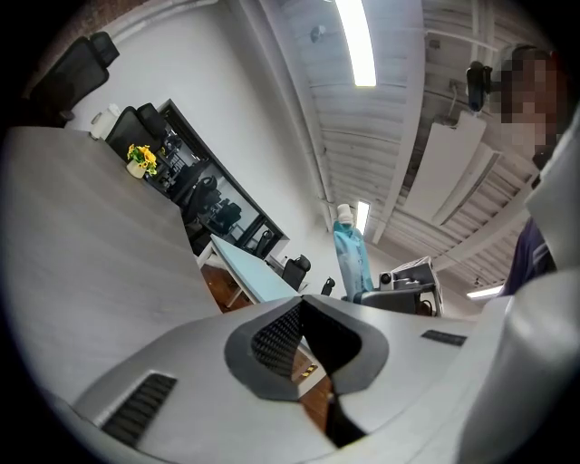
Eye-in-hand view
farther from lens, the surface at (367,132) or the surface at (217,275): surface at (217,275)
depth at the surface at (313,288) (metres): 3.5
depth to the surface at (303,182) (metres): 3.1
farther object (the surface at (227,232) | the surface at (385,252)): surface at (385,252)
